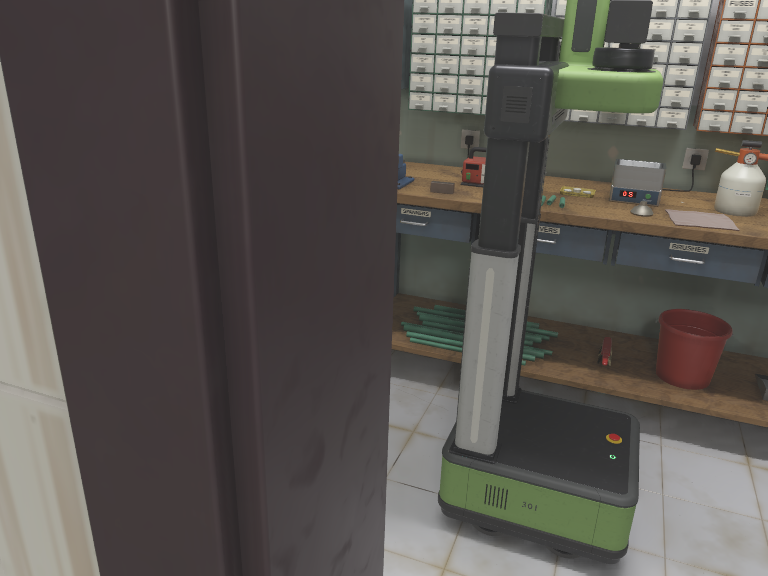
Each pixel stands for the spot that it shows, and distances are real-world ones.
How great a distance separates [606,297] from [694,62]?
1.056 m

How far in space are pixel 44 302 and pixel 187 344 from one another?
74 mm

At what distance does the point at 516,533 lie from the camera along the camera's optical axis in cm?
187.4

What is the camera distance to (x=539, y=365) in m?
2.559

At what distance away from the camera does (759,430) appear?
2.496m

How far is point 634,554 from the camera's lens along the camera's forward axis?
1.876 m

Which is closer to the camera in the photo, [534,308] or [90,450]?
[90,450]

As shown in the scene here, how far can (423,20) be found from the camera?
8.487 ft

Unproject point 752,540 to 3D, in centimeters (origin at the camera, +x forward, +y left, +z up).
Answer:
(194.3, -114.9, -78.7)

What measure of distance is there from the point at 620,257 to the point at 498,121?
961 millimetres

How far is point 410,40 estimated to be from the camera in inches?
108.96

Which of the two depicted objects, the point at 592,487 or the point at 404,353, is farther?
the point at 404,353

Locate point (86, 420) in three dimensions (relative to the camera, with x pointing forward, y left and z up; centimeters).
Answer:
(21.2, 10.1, -4.5)

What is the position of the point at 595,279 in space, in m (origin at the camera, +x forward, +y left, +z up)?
(2.863, -0.972, 0.039)

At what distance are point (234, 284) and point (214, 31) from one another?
6.8 centimetres

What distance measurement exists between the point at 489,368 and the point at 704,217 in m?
1.054

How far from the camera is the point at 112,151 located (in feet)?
0.550

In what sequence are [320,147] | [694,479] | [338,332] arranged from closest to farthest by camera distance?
[320,147]
[338,332]
[694,479]

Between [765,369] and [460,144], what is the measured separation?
1.610 m

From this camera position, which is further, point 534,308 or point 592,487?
point 534,308

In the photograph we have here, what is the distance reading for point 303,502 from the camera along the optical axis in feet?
0.792

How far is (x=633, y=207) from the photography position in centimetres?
230.1

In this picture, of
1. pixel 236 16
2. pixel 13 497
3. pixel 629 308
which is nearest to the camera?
pixel 236 16
